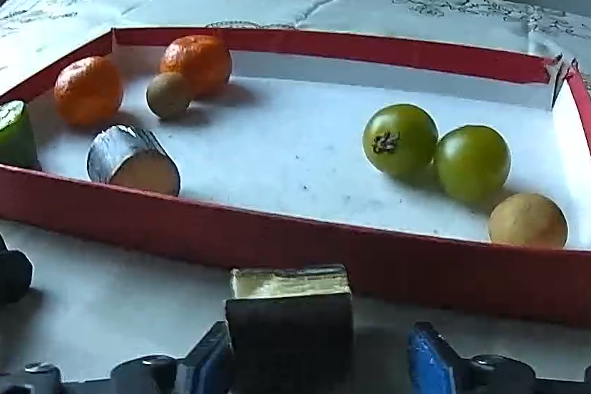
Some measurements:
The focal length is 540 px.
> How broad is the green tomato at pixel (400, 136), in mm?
34 mm
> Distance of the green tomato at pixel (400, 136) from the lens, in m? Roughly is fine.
0.23 m
